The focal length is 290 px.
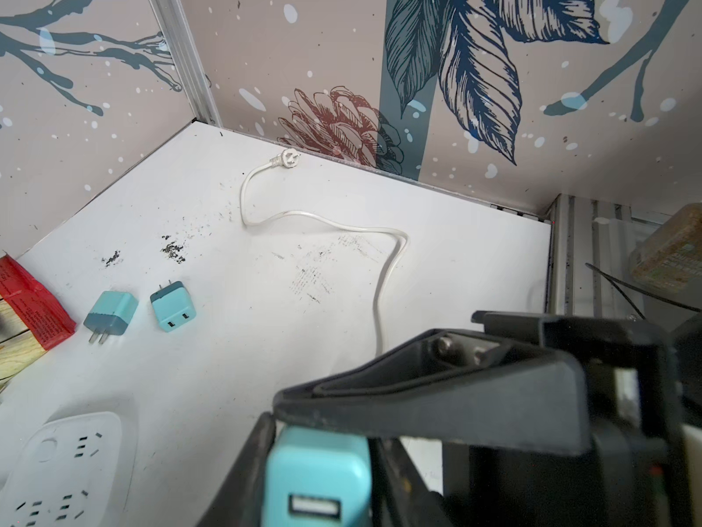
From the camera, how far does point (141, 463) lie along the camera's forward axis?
27.5 centimetres

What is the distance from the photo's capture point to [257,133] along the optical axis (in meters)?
0.662

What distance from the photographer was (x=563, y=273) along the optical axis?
41.4cm

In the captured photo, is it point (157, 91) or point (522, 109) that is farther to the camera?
point (157, 91)

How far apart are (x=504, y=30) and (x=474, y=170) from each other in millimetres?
195

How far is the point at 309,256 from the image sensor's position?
42.2 centimetres

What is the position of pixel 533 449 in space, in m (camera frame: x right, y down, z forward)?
(0.042, 0.041, 0.076)

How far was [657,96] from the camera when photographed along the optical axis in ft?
1.211

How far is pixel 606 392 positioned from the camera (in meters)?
0.090

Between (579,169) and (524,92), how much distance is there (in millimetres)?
142

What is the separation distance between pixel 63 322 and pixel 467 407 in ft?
1.548

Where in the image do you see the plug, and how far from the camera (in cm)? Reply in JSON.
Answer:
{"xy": [319, 474], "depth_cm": 6.8}

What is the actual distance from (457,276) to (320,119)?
37.4 centimetres

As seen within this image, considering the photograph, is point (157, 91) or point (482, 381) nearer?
point (482, 381)

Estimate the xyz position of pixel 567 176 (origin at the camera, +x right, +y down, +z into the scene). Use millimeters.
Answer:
(320, -123, 477)

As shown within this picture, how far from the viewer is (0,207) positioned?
39.4 cm

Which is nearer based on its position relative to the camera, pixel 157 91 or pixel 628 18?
pixel 628 18

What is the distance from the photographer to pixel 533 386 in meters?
0.077
